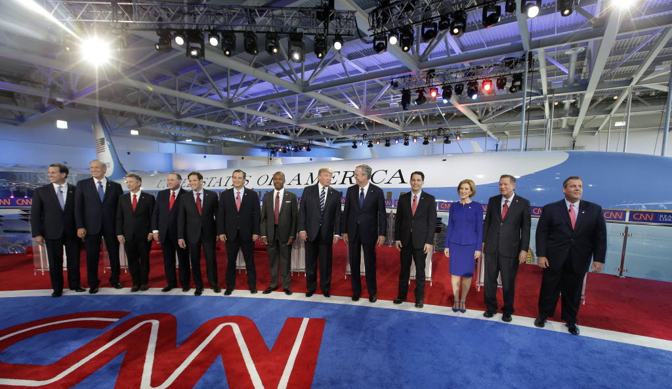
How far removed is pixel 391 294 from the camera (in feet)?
15.9

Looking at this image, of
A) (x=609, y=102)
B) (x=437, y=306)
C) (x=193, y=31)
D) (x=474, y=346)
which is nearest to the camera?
(x=474, y=346)

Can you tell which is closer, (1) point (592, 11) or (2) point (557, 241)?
(2) point (557, 241)

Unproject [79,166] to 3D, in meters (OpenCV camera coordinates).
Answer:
(-16.97, -1.83, 18.50)

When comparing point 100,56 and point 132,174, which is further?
point 100,56

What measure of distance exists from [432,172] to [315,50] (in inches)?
162

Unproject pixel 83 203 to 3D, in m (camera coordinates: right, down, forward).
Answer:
(-4.33, 0.15, 4.79)

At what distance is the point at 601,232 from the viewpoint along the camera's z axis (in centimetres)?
339

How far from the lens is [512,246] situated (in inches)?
149

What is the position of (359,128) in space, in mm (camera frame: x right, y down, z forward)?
(1945, -5478, 23312)

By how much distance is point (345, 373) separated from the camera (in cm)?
286

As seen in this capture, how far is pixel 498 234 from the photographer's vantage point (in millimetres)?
3869

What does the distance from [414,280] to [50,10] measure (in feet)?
31.0

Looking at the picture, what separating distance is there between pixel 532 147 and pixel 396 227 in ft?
74.5

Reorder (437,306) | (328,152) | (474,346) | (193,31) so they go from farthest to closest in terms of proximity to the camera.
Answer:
(328,152), (193,31), (437,306), (474,346)

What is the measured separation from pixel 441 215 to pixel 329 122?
1293 centimetres

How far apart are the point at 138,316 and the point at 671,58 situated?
1572cm

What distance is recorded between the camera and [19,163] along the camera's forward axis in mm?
15961

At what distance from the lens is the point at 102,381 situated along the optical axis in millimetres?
2742

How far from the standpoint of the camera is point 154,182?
1136cm

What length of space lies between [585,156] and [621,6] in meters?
2.69

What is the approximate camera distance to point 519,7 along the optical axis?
17.5 feet

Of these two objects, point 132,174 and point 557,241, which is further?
point 132,174
